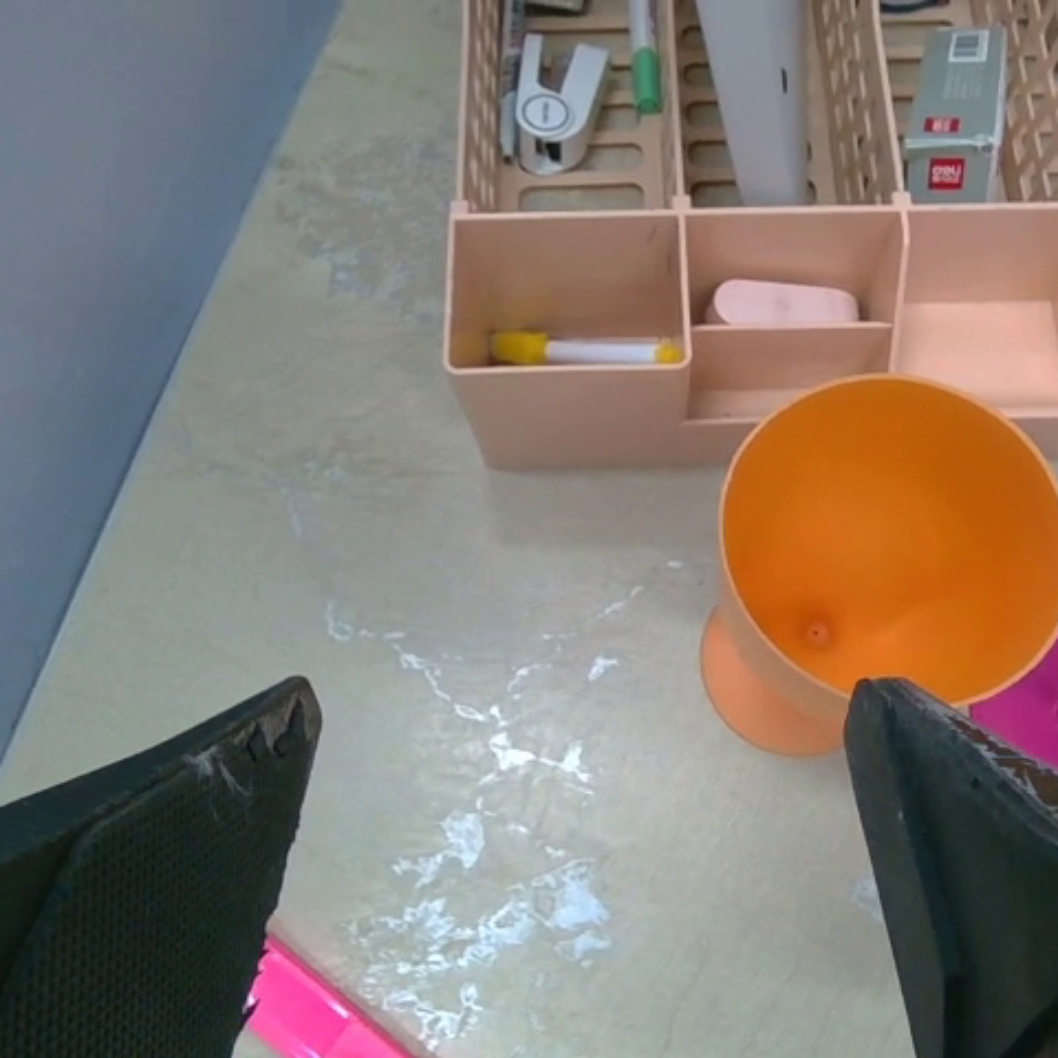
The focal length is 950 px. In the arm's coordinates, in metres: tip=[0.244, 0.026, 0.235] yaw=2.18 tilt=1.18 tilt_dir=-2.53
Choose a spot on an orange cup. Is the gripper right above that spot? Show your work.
Orange cup: pixel (893, 501)
Going straight down, the gripper lands at: (635, 806)
Offset right in the picture: about 0.077 m
Offset up in the picture: about 0.078 m
Picture right, in the arm's axes = (cos(yaw), sin(yaw)) = (cos(2.18), sin(2.18)) = (-0.572, 0.820)
Picture up, in the arm's axes = (-sin(yaw), cos(yaw)) = (-0.820, -0.572)
Move = offset right * picture right + offset up * picture up = 0.077 * (-0.572, 0.820) + 0.078 * (-0.820, -0.572) = (-0.108, 0.019) m
Goal = tip + move = (0.244, 0.026) + (-0.108, 0.019) = (0.136, 0.045) m
Distance to move = sqrt((-0.108)^2 + 0.019^2) = 0.110 m
Lined up (within 0.02 m)? 0.110 >= 0.02, so no
